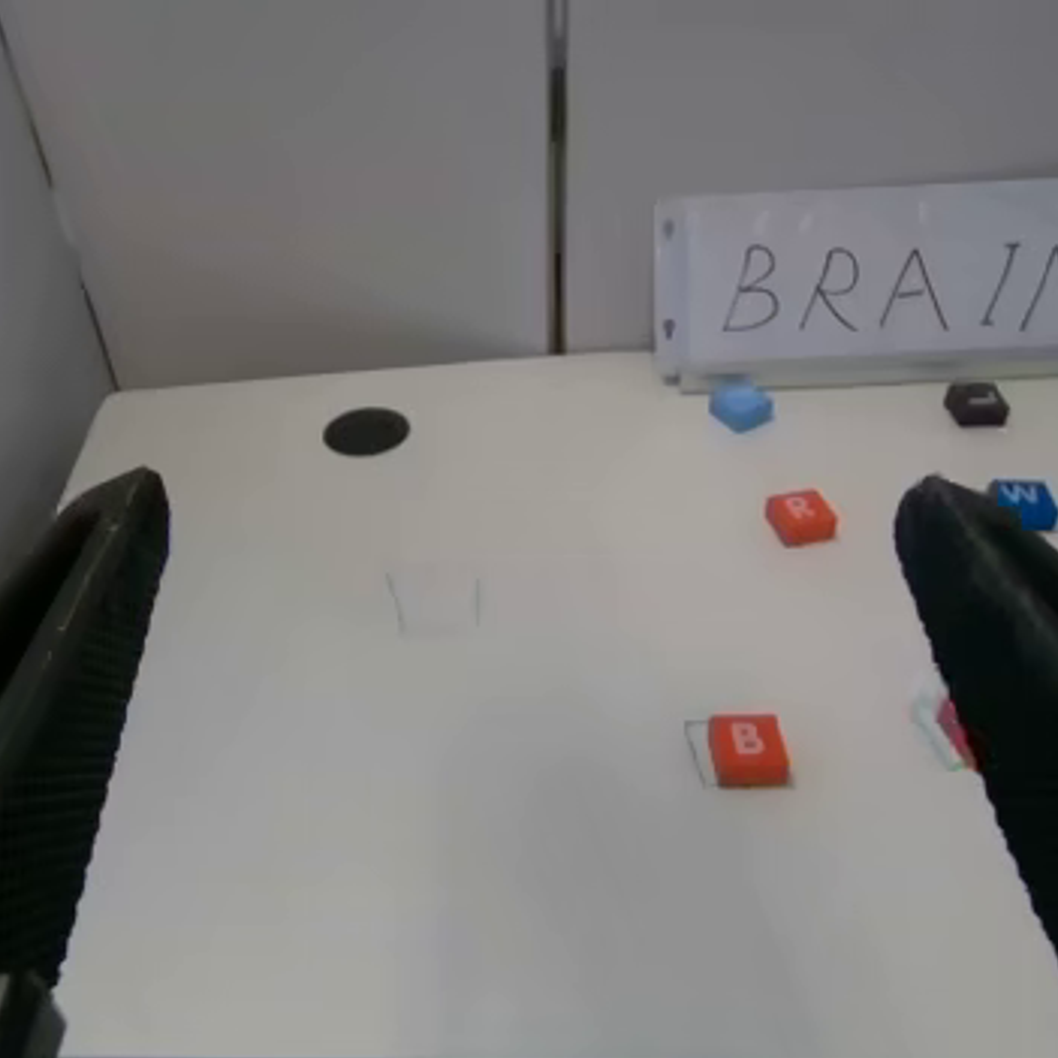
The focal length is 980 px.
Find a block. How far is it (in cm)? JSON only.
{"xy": [746, 736], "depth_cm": 43.8}
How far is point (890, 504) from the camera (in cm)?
57.3
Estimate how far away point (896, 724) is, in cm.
45.6
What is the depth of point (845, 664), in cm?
48.5
